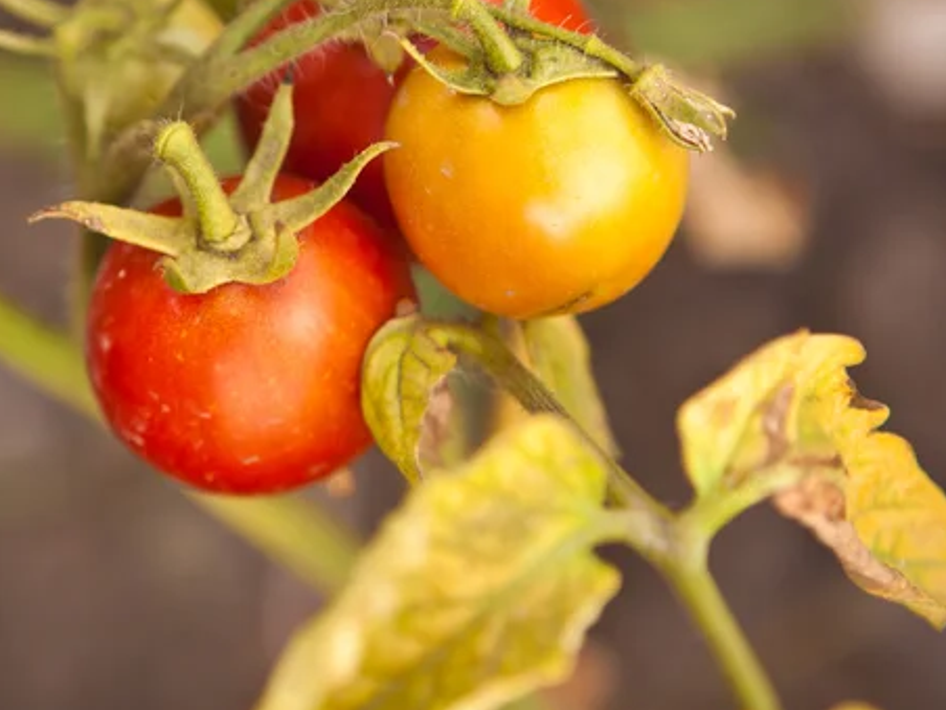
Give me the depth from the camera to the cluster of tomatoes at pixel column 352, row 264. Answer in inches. Roughly 8.0 in from the viewpoint.
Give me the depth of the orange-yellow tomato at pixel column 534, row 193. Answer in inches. Roughly 7.5 in from the viewpoint.
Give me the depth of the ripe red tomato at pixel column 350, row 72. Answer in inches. Roughly 8.5 in from the viewpoint.
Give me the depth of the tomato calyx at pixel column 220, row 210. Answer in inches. Roughly 7.6 in from the viewpoint.
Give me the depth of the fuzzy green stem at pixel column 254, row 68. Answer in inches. Roughly 7.8 in from the viewpoint.
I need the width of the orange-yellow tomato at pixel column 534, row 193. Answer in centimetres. Roughly 2.5 cm.
